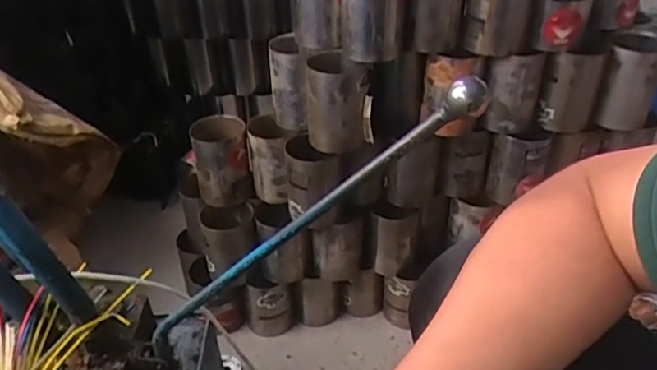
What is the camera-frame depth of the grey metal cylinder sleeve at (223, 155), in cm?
96.2
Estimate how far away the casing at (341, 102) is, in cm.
85.5
